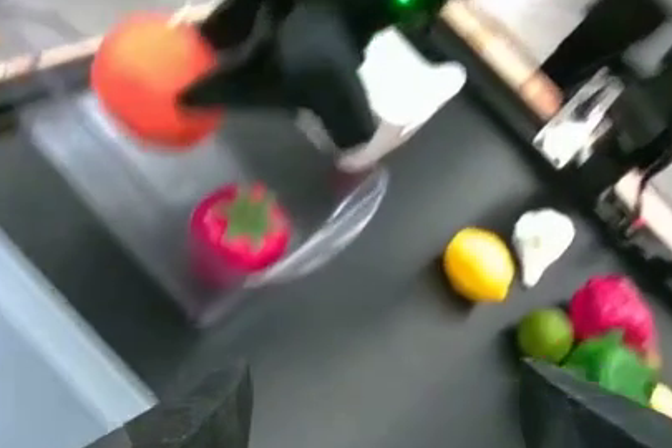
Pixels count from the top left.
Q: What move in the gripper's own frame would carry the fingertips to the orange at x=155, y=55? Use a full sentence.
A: To touch the orange at x=155, y=55, the robot must shift its gripper 11.1 cm to the left, 7.5 cm up and 22.2 cm forward.
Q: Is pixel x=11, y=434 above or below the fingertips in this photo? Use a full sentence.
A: Pixel x=11, y=434 appears below the fingertips in the photo.
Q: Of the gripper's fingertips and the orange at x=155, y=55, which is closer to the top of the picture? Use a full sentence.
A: The orange at x=155, y=55 is nearer the top of the picture than the gripper's fingertips.
